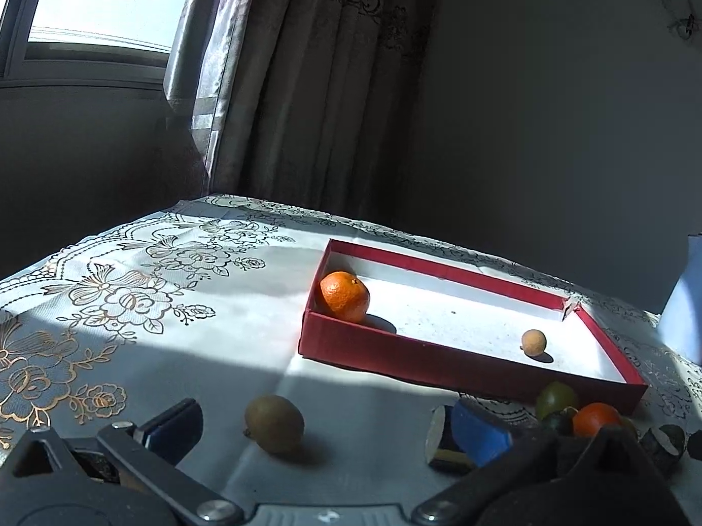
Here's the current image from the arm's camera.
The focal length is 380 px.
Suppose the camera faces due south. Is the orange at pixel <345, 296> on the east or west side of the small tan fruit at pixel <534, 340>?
east
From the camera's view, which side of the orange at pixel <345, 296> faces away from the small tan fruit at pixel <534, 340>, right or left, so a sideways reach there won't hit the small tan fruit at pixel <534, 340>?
left
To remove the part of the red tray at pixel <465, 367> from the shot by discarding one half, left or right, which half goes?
right
